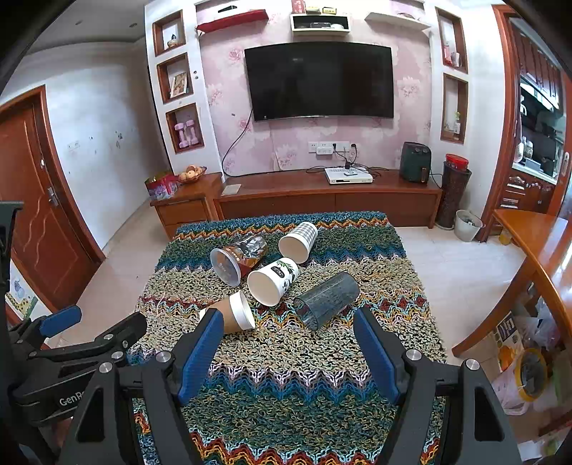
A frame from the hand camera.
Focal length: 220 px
Order the spot at (103, 294) and the white panda cup by distance to the camera: which is closest? Answer in a sentence.
Answer:
Of the spot at (103, 294) and the white panda cup, the one in front from the camera's view is the white panda cup.
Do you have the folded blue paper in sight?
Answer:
No.
Next, the distance between the spot at (177, 211) and the spot at (348, 305). Answer in a sentence.
Answer:
The direct distance between the spot at (177, 211) and the spot at (348, 305) works out to 144.4 centimetres.
Report the point-to-point distance between the brown-sleeved paper cup seen at (234, 313) and the spot at (112, 164). Answer in a sentence.
Answer:
A straight line from the brown-sleeved paper cup seen at (234, 313) to the spot at (112, 164) would be 261.1 centimetres long.
